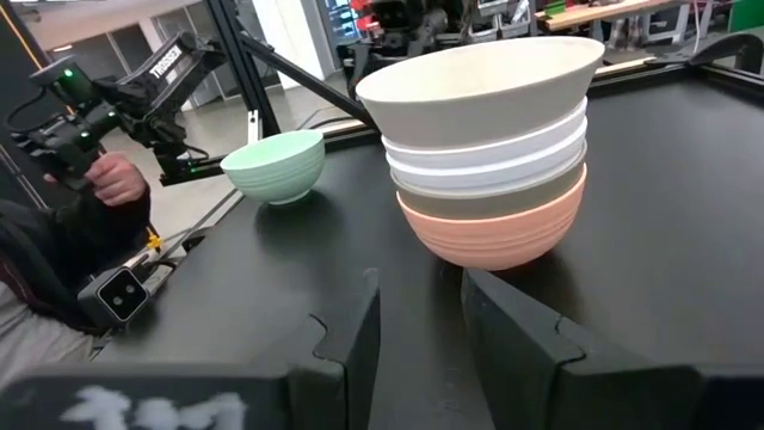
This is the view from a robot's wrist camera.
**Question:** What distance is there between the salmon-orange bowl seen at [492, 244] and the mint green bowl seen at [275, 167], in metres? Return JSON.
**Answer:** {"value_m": 0.323}

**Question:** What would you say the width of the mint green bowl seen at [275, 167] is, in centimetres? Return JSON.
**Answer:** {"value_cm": 12.7}

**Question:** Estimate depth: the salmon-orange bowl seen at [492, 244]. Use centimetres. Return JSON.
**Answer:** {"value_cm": 26.7}

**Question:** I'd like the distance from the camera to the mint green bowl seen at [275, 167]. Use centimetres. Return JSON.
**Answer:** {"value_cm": 49.6}

